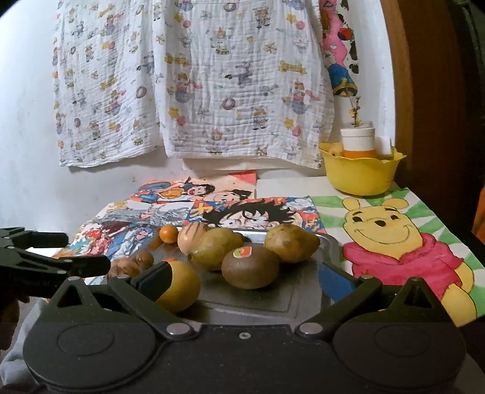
Q1. Out of the yellow fruit and the yellow bowl, which is closer in? Reply in plain English.
A1. Closer: the yellow fruit

Q2. Edge to edge, how wide is the potato-like pear at 290,242? Reply in plain English.
A2. It measures about 0.066 metres.

Q3. Find the depth of the green pear at 216,246. Reply in plain English.
A3. That's 0.278 metres.

Q4. Checking: how far is the metal tray from my camera right now? Reply in plain English.
A4. Roughly 0.233 metres from the viewpoint.

Q5. I need the actual distance from the printed cloth at 197,78 to the yellow bowl at 360,171, not the on-screen one. Reply in plain English.
A5. ~0.470 metres

Q6. Does the Pooh drawing or the sticker sit farther from the camera? Reply in plain English.
A6. The Pooh drawing lies farther out.

